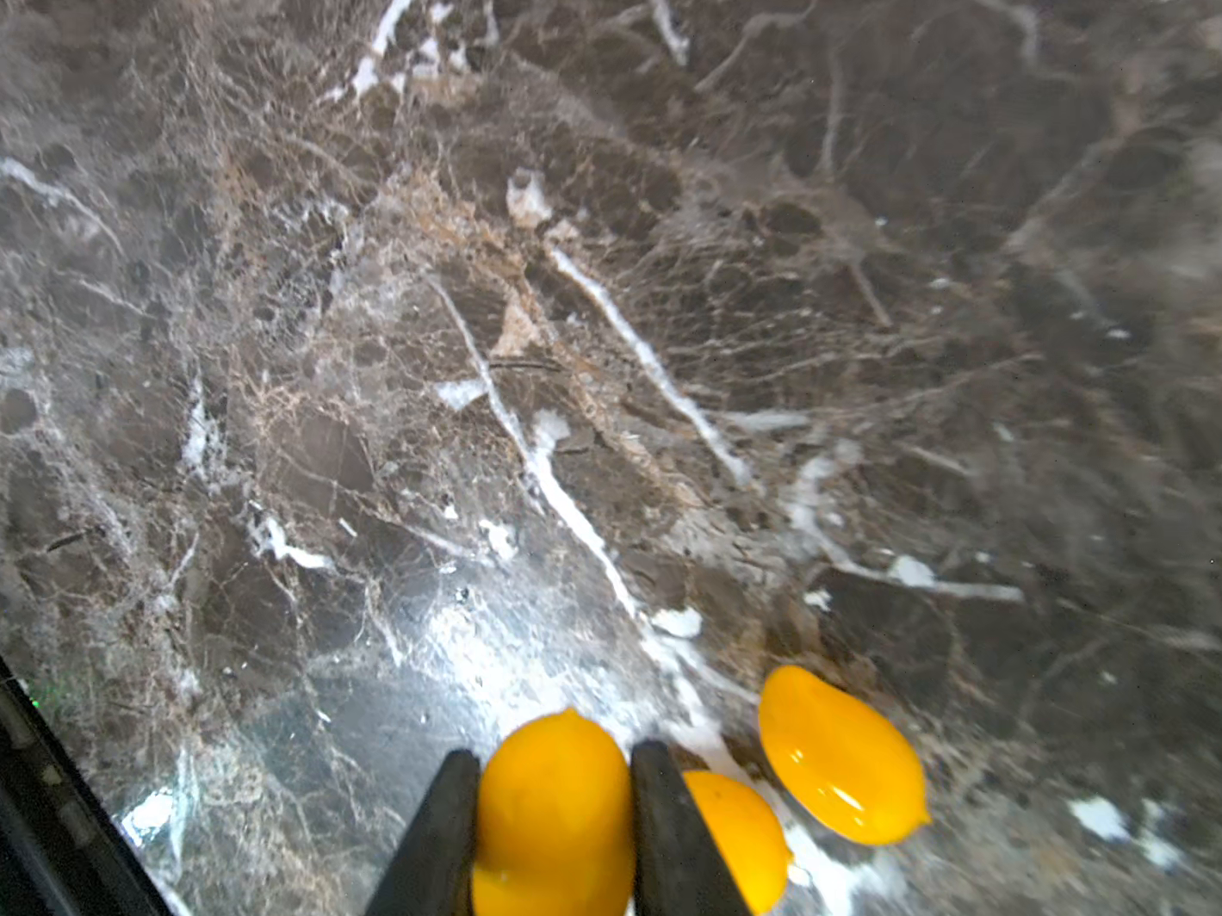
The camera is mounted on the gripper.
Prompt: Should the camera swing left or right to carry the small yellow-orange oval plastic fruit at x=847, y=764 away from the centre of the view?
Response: Left

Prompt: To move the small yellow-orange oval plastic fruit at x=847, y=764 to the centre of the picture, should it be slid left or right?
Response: Left

